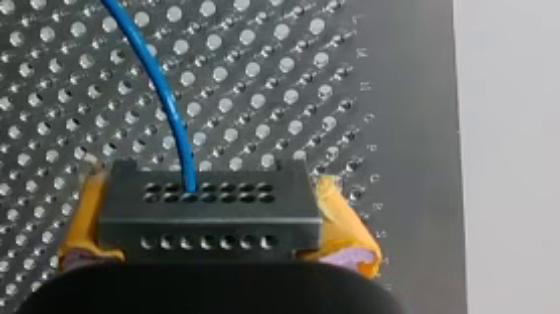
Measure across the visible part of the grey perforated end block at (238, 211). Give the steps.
Actual size ≈ 4.0 cm
Endpoints: (101, 211), (319, 211)
Apparent size = 319 - 101 = 218 px
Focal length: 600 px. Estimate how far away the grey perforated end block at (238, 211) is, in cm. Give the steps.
Depth = focal length * actual size / apparent size = 600 * 4.0 / 218 = 11.0 cm
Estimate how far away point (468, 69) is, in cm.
34.3
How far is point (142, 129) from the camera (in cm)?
38.3
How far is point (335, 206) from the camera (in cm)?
12.1
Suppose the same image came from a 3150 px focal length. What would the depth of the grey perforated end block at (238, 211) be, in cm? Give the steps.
Depth = focal length * actual size / apparent size = 3150 * 4.0 / 218 = 57.8 cm
